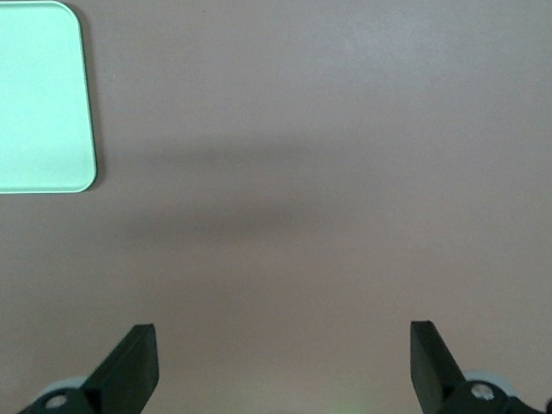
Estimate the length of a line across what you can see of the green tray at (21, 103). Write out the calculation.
Physical size ≈ 26.9 cm
Edge pixels: (22, 2), (24, 192)
Size in pixels = √((24 - 22)² + (192 - 2)²) = 190 px
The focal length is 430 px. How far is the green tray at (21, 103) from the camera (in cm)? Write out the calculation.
Distance = focal length × physical size / size in pixels = 430 × 26.9 / 190 = 60.9 cm
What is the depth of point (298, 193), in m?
0.63
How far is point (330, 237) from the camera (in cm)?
64.4
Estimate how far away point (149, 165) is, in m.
0.63
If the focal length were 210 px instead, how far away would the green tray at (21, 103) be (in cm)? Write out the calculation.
Distance = focal length × physical size / size in pixels = 210 × 26.9 / 190 = 29.7 cm
